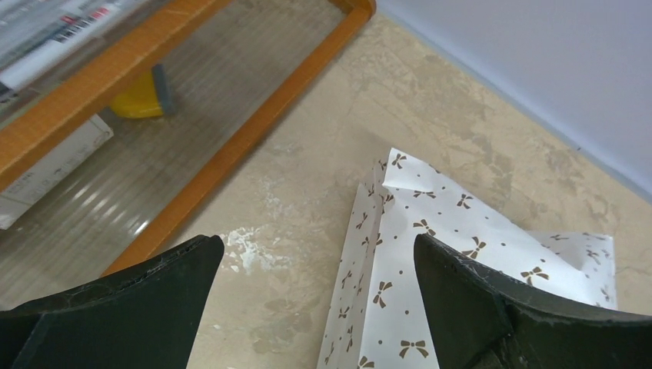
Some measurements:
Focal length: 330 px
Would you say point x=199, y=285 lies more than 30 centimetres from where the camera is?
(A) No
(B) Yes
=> (A) No
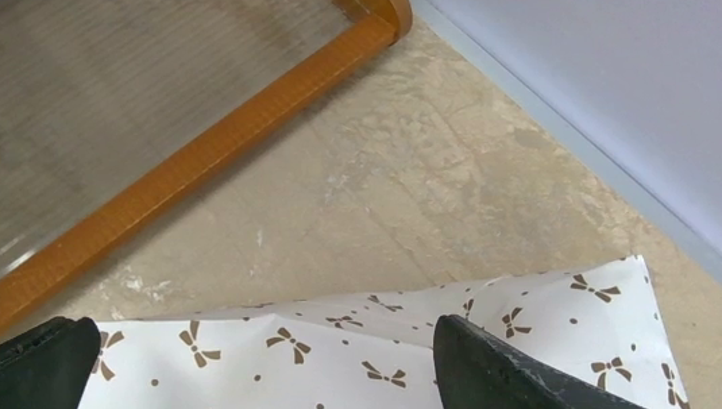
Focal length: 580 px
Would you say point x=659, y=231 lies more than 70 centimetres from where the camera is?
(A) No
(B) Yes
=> (A) No
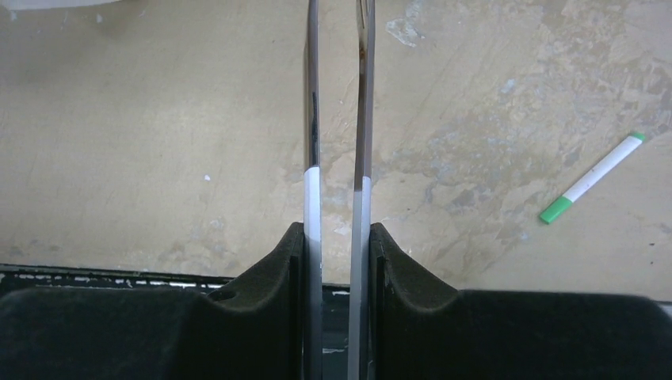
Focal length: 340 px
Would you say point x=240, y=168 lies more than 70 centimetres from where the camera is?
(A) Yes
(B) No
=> (B) No
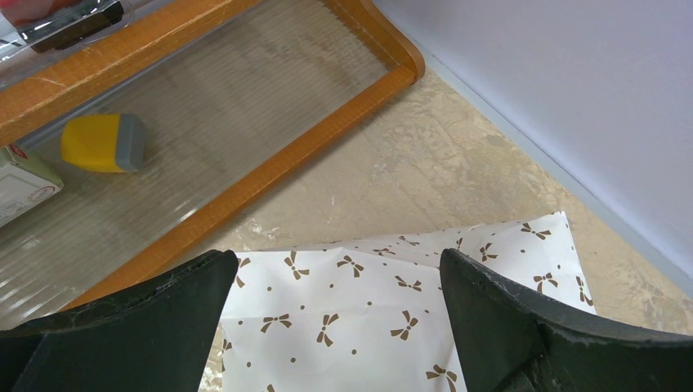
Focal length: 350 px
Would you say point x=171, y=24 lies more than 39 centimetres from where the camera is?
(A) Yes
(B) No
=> (B) No
